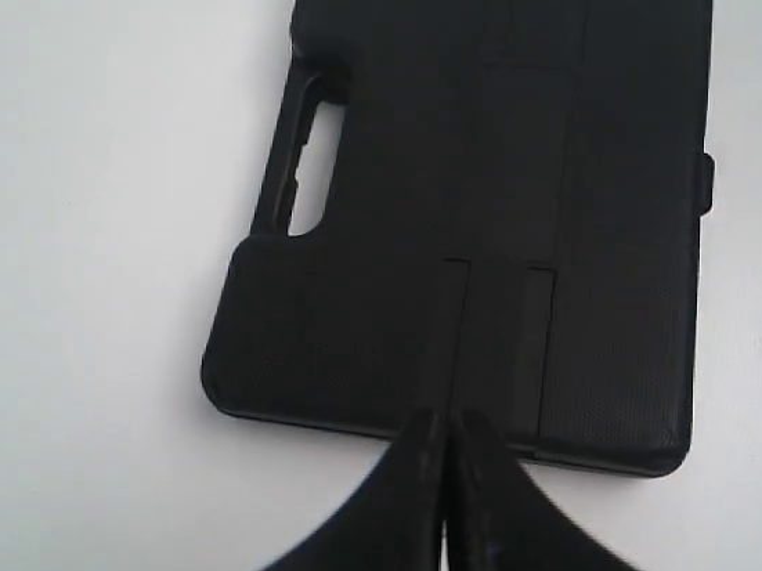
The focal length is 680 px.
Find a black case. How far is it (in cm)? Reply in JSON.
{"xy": [498, 263], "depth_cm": 31.7}
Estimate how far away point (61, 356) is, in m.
0.374
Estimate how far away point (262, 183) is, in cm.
39.6
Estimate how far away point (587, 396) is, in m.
0.294
